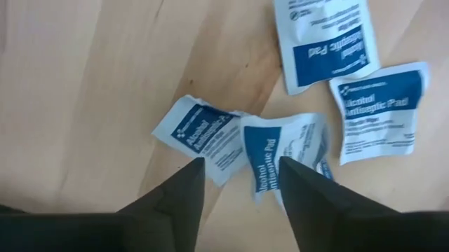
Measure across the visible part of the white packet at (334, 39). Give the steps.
Actual size ≈ 4.8 cm
Edges: (280, 48), (374, 33)
Apparent size = √((374 − 280)² + (48 − 33)²) = 95 px
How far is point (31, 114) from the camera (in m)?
0.122
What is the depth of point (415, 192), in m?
0.142
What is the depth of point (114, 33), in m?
0.111
